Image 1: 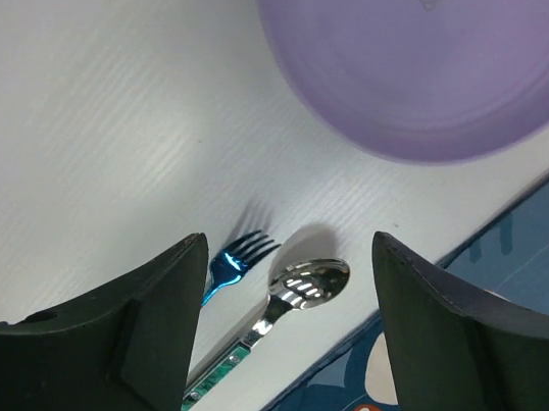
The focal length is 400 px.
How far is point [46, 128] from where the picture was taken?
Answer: around 0.222 m
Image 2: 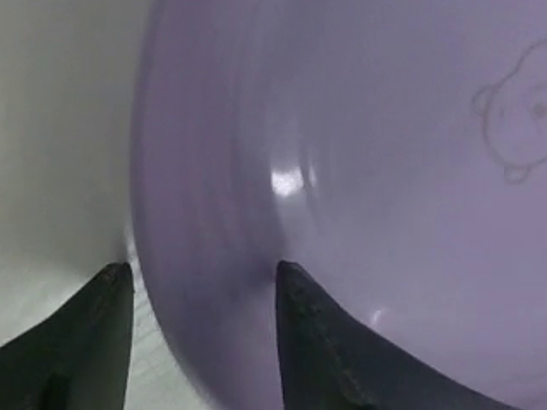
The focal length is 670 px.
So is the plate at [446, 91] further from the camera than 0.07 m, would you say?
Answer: yes
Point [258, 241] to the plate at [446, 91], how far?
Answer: around 0.051 m
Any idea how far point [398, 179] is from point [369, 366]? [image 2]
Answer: around 0.069 m
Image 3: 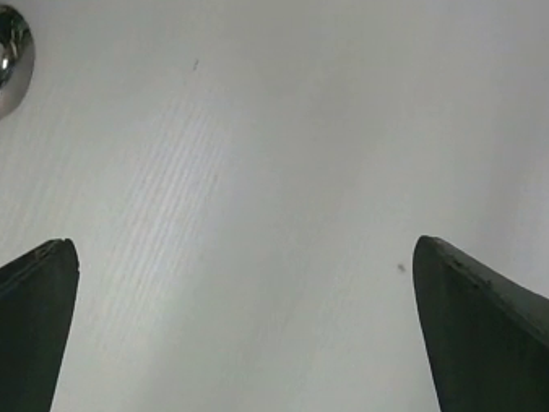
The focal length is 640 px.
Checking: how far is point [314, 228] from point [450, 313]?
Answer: around 0.291 m
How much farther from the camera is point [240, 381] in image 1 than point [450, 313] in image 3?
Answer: 0.182 m
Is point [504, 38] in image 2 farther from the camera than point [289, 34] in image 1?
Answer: no
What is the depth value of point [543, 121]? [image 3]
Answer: around 0.491 m
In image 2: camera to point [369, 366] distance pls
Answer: around 0.090 m
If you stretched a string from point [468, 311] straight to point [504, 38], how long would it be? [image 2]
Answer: around 0.068 m
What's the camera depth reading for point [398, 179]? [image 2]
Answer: around 0.152 m
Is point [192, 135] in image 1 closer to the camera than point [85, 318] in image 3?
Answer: yes
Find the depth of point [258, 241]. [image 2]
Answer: around 0.146 m
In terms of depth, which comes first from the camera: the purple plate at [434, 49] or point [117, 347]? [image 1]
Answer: point [117, 347]
